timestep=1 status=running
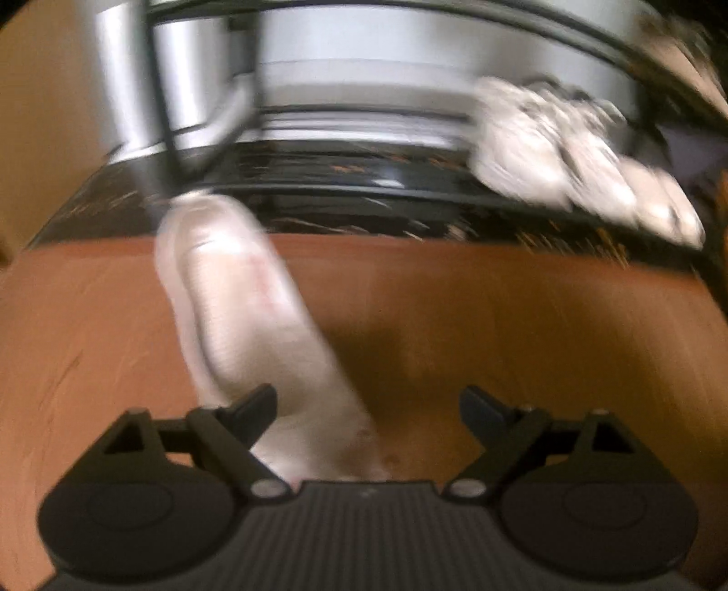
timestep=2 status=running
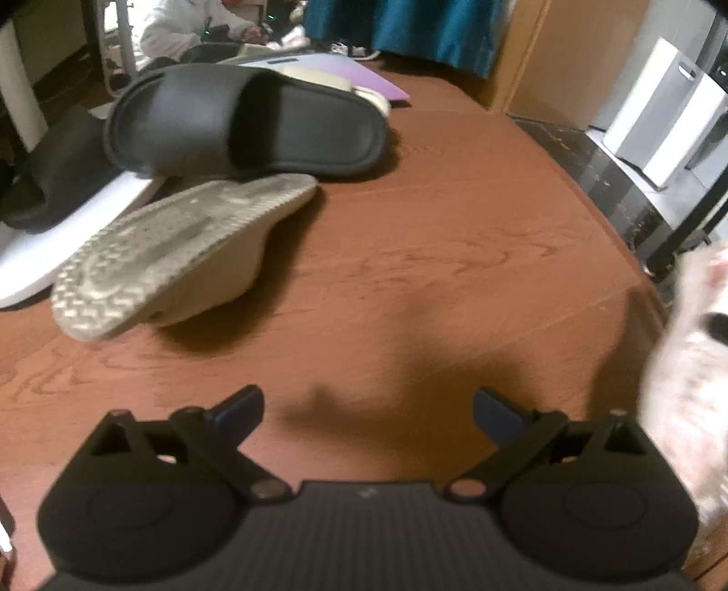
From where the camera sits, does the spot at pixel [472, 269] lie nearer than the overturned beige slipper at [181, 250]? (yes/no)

no

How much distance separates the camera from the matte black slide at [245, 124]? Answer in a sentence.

In this image, the depth of the matte black slide at [245, 124] is roughly 258mm.

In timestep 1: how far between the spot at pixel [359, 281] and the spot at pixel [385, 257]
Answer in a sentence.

The 3D distance between the spot at pixel [359, 281] and the spot at pixel [385, 257] comes to 45mm.

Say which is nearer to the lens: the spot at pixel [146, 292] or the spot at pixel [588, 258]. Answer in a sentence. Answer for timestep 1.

Between the spot at pixel [146, 292] and the spot at pixel [588, 258], the lens is nearest to the spot at pixel [146, 292].

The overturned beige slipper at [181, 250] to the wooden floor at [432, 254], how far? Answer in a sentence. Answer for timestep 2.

The estimated distance from the wooden floor at [432, 254] to the overturned beige slipper at [181, 250] is 211mm.

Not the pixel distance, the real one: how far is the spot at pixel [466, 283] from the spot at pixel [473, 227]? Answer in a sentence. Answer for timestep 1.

Measured point to point, the spot at pixel [466, 283] and the spot at pixel [473, 227] are 103mm apart.

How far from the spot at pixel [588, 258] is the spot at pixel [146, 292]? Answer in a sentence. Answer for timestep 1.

distance from the spot at pixel [146, 292] to the spot at pixel [588, 258] is roughly 540mm

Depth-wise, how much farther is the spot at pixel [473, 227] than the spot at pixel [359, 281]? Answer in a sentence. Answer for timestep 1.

The range offset of the spot at pixel [473, 227] beyond the spot at pixel [359, 281] is 66mm.

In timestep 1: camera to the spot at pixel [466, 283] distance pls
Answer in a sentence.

Measured from the camera, the spot at pixel [466, 283] is 330mm away.

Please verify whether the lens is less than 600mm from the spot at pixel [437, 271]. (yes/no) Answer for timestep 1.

yes

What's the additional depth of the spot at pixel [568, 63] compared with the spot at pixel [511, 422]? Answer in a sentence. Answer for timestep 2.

The additional distance from the camera to the spot at pixel [568, 63], beyond the spot at pixel [511, 422], is 312mm.

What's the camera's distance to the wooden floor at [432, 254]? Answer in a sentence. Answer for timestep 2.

By my estimate, the wooden floor at [432, 254] is 298mm from the camera.

